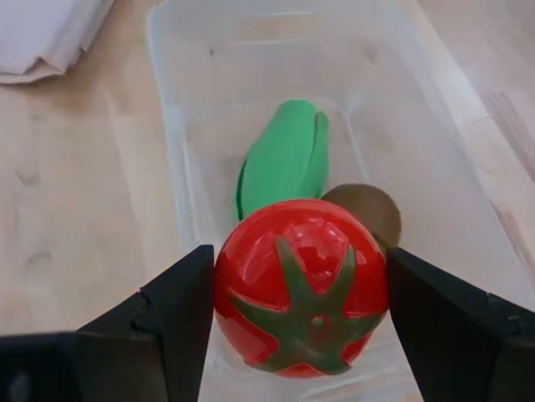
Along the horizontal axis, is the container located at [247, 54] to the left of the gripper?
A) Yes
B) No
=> A
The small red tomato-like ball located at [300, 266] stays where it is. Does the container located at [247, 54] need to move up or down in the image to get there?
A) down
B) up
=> A
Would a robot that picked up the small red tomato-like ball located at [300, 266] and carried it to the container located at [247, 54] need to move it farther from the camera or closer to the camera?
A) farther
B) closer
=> A
